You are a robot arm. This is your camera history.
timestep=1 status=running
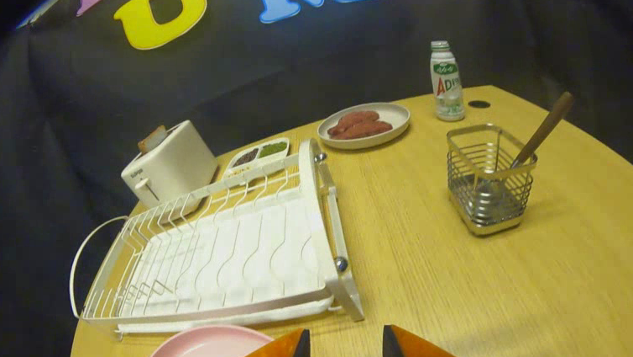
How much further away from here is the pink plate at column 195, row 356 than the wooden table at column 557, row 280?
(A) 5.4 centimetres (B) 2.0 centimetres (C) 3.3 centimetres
A
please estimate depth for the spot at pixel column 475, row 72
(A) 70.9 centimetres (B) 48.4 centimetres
A
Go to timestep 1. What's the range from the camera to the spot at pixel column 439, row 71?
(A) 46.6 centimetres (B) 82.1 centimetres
A
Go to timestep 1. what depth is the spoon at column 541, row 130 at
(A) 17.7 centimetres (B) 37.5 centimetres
A
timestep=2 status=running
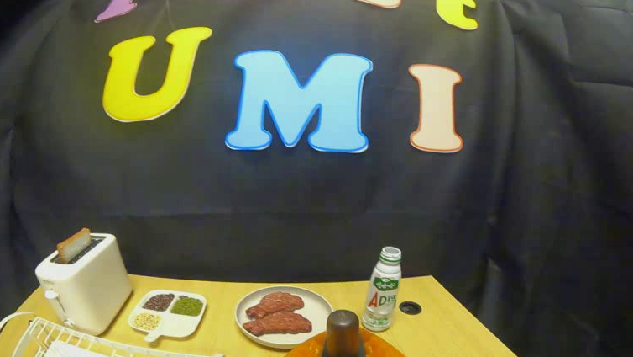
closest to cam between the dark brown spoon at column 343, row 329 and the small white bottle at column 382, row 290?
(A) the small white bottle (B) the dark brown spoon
B
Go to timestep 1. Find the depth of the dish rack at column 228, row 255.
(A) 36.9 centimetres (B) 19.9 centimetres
A
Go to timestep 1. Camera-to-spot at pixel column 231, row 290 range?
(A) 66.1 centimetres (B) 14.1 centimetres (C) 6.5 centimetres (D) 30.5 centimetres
D
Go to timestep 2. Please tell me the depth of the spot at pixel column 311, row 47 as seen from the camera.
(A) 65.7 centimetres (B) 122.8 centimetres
A
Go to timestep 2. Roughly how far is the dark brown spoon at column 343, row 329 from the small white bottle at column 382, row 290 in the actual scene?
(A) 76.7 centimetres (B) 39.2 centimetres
B
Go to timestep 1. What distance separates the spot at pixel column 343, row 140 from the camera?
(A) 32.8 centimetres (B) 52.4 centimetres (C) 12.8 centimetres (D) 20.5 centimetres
B
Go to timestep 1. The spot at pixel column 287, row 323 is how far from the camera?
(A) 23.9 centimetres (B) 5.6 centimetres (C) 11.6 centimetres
A
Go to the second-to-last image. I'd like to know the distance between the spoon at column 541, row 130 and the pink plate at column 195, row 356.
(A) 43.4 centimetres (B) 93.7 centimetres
A
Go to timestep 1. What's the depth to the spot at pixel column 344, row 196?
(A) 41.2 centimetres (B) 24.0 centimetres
A
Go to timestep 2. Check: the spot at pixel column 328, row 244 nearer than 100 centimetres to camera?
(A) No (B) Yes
B
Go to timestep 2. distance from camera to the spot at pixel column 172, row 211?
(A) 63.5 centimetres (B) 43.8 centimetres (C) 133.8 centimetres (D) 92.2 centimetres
A
